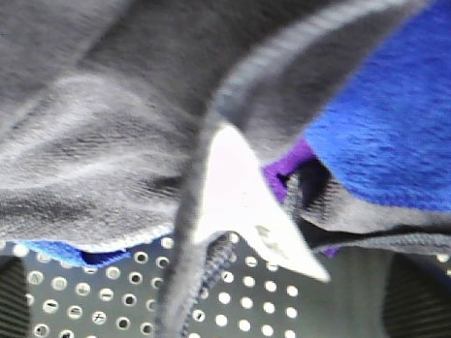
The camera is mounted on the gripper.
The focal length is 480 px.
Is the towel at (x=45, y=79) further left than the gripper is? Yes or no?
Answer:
Yes
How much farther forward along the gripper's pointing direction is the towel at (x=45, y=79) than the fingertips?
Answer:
11 mm
